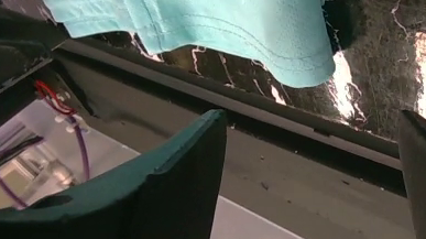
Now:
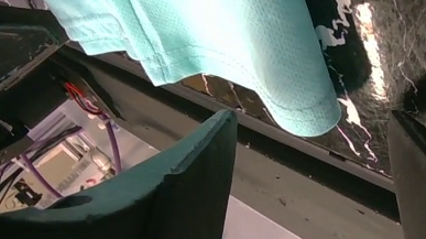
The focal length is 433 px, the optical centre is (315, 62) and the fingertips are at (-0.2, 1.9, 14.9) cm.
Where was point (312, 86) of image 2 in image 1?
[312, 35]
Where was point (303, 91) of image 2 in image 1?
[305, 39]
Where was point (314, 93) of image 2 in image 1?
[314, 42]
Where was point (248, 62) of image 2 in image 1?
[250, 17]
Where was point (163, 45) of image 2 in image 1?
[161, 13]
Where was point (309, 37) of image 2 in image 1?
out of view
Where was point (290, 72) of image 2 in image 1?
[294, 18]
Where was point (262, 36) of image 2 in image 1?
out of view
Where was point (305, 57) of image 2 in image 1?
[308, 5]
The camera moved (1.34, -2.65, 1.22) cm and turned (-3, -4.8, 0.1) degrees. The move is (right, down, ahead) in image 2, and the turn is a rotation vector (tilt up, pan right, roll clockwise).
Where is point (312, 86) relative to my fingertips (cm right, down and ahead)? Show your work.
Match in image 1: (312, 35)
Lens distortion: small
Corrected for the turn = (312, 35) rotated by (3, 4.8, -0.1) degrees = (348, 12)
Parallax in y = 12 - 86 = -74 px
Pixels from centre = 12 - 62 = -50 px
Depth = (focal length × move down - pixels from centre × move ahead) / parallax = (433 × (-2.65) - (-50) × 1.22) / (-74) = (-1147.45 - (-61)) / (-74) = -1086.45 / (-74) = 14.7 cm
Right of the camera = (x - centre x) × depth / focal length = (312 - 315) × 14.7 / 433 = -0.1 cm
Down from the camera = (y - centre y) × depth / focal length = (86 - 62) × 14.7 / 433 = 0.8 cm
Offset = (right, down, depth) - fingertips = (-0.1, 0.8, 14.7) - (-0.2, 1.9, 14.9) = (0.1, -1.1, -0.2) cm
If I closed now, would that point be between the fingertips? maybe
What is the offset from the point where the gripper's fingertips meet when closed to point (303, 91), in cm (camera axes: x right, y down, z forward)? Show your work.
Match in image 1: (305, 39)
Lens distortion: small
Corrected for the turn = (305, 39) rotated by (3, 4.8, -0.1) degrees = (341, 16)
Parallax in y = 16 - 91 = -75 px
Pixels from centre = 16 - 62 = -46 px
Depth = (focal length × move down - pixels from centre × move ahead) / parallax = (433 × (-2.65) - (-46) × 1.22) / (-75) = (-1147.45 - (-56.12)) / (-75) = -1091.33 / (-75) = 14.6 cm
Right of the camera = (x - centre x) × depth / focal length = (303 - 315) × 14.6 / 433 = -0.4 cm
Down from the camera = (y - centre y) × depth / focal length = (91 - 62) × 14.6 / 433 = 1.0 cm
Offset = (right, down, depth) - fingertips = (-0.4, 1.0, 14.6) - (-0.2, 1.9, 14.9) = (-0.2, -0.9, -0.3) cm
If I closed now, would that point be between the fingertips? yes
